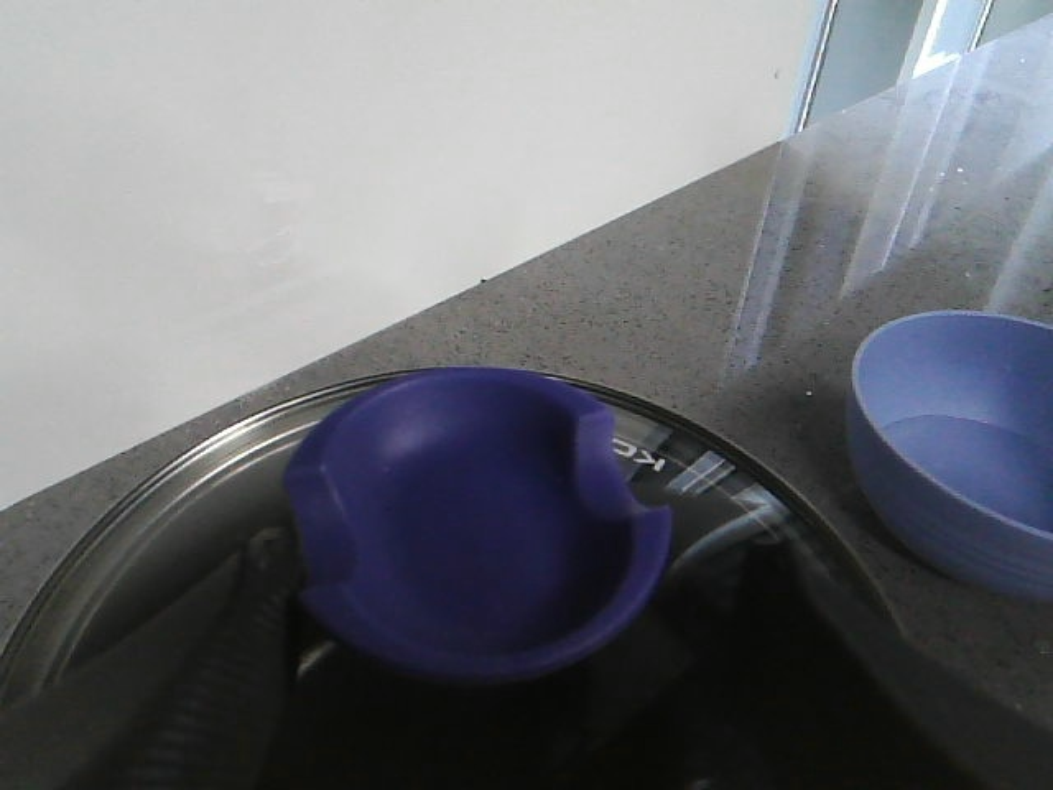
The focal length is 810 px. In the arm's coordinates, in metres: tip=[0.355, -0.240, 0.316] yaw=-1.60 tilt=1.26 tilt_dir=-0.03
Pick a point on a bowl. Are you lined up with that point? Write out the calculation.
Bowl: at (951, 385)
Spot straight below the gripper: (524, 595)
Offset right in the picture ~ 0.214 m
Offset up in the picture ~ 0.236 m
Picture right, in the arm's axes = (cos(yaw), sin(yaw)) = (cos(-1.60), sin(-1.60)) = (-0.029, -1.000)
Picture up, in the arm's axes = (-sin(yaw), cos(yaw)) = (1.000, -0.029)
Move = offset right * picture right + offset up * picture up = 0.214 * (-0.029, -1.000) + 0.236 * (1.000, -0.029) = (0.230, -0.221) m
Target = tip + move = (0.355, -0.240) + (0.230, -0.221) = (0.585, -0.461) m
Distance to move = sqrt(0.230**2 + (-0.221)**2) = 0.319 m
Lined up (within 0.02 m)? 0.319 >= 0.02, so no
